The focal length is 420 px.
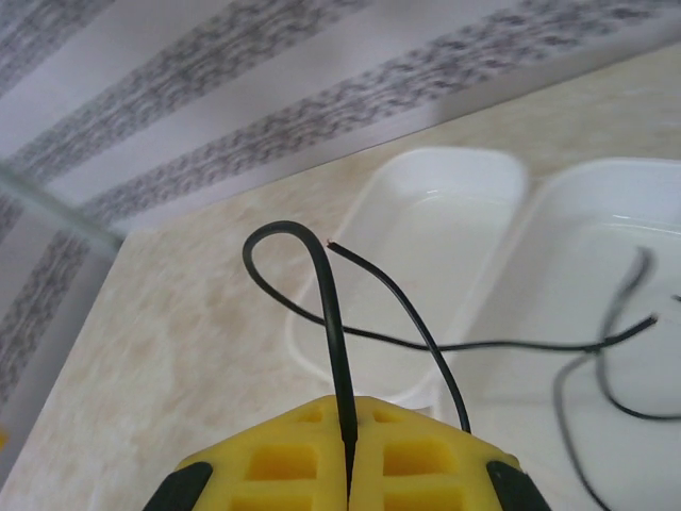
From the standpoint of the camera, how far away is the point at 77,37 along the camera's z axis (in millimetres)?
504

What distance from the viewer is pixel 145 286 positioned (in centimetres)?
71.5

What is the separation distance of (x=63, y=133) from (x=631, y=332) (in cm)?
77.4

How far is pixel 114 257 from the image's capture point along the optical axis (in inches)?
34.85

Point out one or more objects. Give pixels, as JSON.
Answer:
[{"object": "black cable", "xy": [332, 309]}]

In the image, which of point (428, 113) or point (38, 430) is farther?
point (38, 430)

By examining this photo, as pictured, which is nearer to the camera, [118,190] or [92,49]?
[92,49]

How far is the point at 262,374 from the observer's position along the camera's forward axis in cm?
46.9

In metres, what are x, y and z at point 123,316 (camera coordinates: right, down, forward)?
(-0.365, 0.095, 0.700)

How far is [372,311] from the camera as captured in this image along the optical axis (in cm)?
42.8

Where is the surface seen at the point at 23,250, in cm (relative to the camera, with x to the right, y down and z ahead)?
(-57.6, -1.7, 75.2)

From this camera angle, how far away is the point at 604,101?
415 mm

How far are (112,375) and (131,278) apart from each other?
7.67 inches

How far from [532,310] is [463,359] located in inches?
3.30

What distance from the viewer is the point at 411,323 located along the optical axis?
398 mm

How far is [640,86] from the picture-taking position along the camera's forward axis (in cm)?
40.2

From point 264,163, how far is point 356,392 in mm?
390

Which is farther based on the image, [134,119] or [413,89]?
[134,119]
